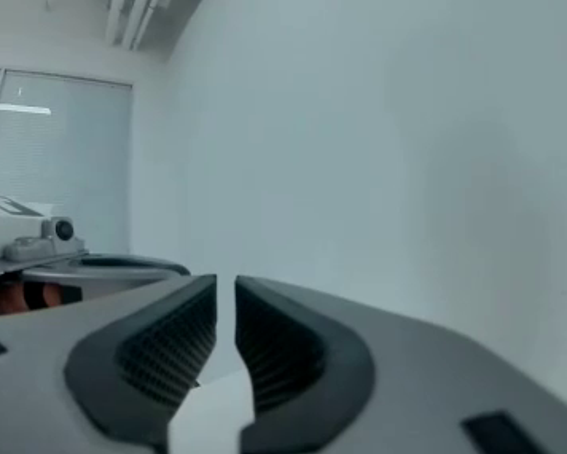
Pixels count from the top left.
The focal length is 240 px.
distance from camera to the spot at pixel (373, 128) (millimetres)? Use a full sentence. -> The spot at pixel (373, 128) has a depth from the camera of 500 mm.
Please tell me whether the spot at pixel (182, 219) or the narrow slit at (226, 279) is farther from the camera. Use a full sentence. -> Measured from the camera, the farther of the spot at pixel (182, 219) and the narrow slit at (226, 279) is the spot at pixel (182, 219).
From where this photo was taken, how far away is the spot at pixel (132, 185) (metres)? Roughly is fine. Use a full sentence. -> From where the picture was taken, the spot at pixel (132, 185) is about 1.45 m away.
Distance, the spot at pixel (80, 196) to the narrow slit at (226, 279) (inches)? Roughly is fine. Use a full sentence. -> distance from the spot at pixel (80, 196) to the narrow slit at (226, 279) is roughly 45 in
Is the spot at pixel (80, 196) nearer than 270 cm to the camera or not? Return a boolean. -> True
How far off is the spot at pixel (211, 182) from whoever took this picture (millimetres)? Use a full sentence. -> In camera coordinates, the spot at pixel (211, 182) has a depth of 1063 mm.
